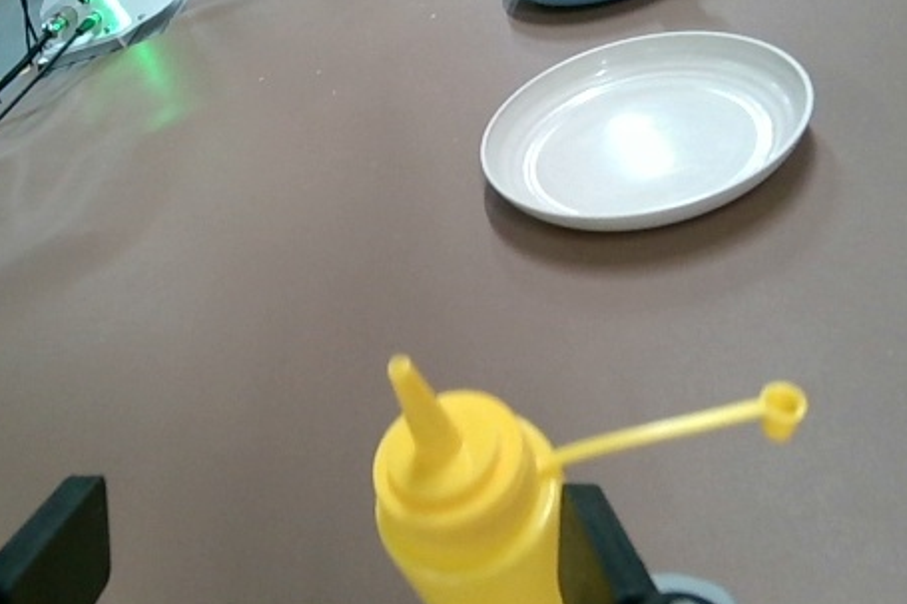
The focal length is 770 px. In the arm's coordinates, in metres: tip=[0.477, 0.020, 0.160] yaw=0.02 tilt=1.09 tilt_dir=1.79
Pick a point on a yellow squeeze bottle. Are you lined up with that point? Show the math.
Yellow squeeze bottle: pixel (475, 533)
Spot straight below the gripper: (389, 565)
Error right in the picture ≈ 0.023 m
Error up in the picture ≈ -0.001 m
Picture right, in the arm's axes = (cos(yaw), sin(yaw)) = (cos(0.02), sin(0.02)) = (1.000, 0.020)
Picture up, in the arm's axes = (-sin(yaw), cos(yaw)) = (-0.020, 1.000)
Move = error right × picture right + error up × picture up = 0.023 × (1.000, 0.020) + (-0.001) × (-0.020, 1.000) = (0.023, -0.001) m
New position = tip + move = (0.477, 0.020) + (0.023, -0.001) = (0.500, 0.019) m
Distance to move = √(0.023² + (-0.001)²) = 0.023 m
Lined up (within 0.02 m)? 0.023 ≥ 0.02, so no
